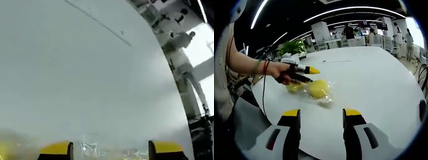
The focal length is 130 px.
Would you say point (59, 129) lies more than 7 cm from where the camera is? Yep.
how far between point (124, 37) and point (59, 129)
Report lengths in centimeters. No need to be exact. 34 cm.
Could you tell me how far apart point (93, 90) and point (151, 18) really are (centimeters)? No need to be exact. 299 cm.
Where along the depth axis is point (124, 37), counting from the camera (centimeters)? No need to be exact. 38 cm.
